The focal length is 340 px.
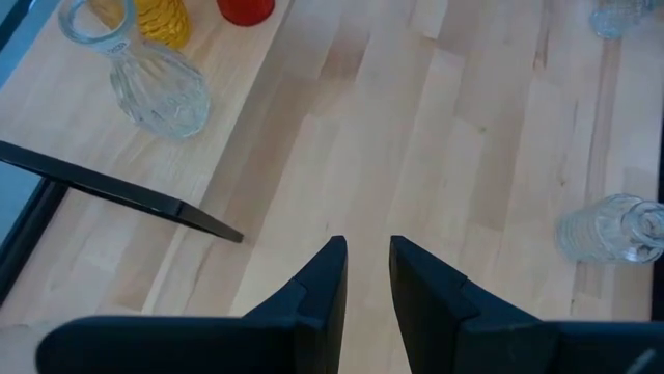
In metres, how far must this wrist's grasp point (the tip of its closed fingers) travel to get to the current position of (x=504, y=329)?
0.065

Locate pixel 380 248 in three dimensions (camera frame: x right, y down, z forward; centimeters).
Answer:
(5.4, 6.9, 40.1)

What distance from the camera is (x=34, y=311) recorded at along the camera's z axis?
366 millimetres

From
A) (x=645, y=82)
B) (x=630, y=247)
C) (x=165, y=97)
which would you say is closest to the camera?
(x=165, y=97)

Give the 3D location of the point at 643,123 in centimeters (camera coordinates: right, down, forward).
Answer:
(42.7, -9.3, 46.0)

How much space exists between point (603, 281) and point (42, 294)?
65.2cm

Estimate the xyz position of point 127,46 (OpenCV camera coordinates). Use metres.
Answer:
(-0.111, -0.077, 0.178)

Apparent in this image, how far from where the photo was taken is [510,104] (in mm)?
458

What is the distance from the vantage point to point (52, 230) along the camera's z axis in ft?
1.275

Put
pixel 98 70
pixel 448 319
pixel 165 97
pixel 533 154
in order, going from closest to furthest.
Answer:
pixel 448 319 → pixel 165 97 → pixel 98 70 → pixel 533 154

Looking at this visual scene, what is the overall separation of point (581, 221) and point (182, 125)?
16.30 inches

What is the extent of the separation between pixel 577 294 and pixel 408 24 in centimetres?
41.8

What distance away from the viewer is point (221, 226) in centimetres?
31.5

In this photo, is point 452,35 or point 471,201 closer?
point 471,201

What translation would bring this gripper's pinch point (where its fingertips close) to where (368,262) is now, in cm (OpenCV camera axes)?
(3.0, 6.5, 28.6)

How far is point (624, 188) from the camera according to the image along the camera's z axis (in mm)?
433

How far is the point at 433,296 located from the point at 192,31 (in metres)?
0.318

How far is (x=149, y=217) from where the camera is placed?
0.398m

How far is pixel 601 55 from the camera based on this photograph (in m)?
0.486

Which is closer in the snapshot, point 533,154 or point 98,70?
point 98,70

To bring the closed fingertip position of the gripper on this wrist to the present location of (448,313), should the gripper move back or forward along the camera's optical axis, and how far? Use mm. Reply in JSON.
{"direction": "back", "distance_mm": 47}

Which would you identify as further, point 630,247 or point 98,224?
point 98,224

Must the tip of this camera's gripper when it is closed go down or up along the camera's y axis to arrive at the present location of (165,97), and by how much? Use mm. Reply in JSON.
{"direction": "up", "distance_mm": 80}

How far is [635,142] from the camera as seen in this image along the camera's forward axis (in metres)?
0.451

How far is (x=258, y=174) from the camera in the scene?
0.419m

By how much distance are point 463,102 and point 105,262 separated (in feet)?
1.606

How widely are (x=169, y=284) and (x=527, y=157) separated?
1.542 ft
